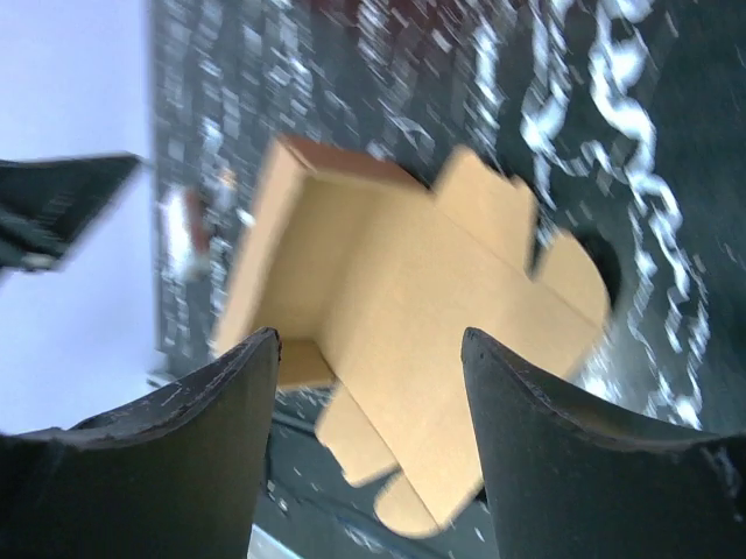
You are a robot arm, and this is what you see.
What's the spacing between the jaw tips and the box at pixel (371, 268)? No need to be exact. I estimate 20 centimetres.
